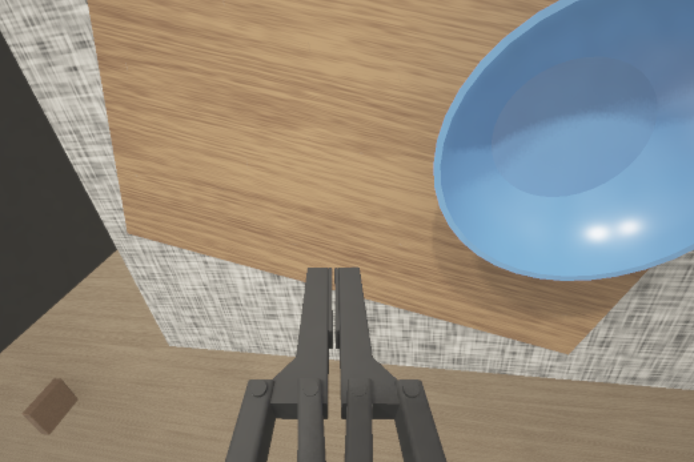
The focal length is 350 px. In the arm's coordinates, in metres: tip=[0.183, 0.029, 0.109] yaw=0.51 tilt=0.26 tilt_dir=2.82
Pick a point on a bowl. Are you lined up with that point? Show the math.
Bowl: at (605, 128)
Going straight down, the gripper lands at: (357, 185)
Offset right in the picture ≈ 0.116 m
Offset up in the picture ≈ 0.040 m
Picture right, in the arm's axes = (cos(yaw), sin(yaw)) = (cos(0.51), sin(0.51)) = (0.873, 0.488)
Picture up, in the arm's axes = (-sin(yaw), cos(yaw)) = (-0.488, 0.873)
Move = offset right * picture right + offset up * picture up = 0.116 * (0.873, 0.488) + 0.040 * (-0.488, 0.873) = (0.082, 0.092) m
New position = tip + move = (0.183, 0.029) + (0.082, 0.092) = (0.265, 0.121) m
Distance to move = sqrt(0.082^2 + 0.092^2) = 0.123 m
Lined up (within 0.02 m)? 0.123 >= 0.02, so no
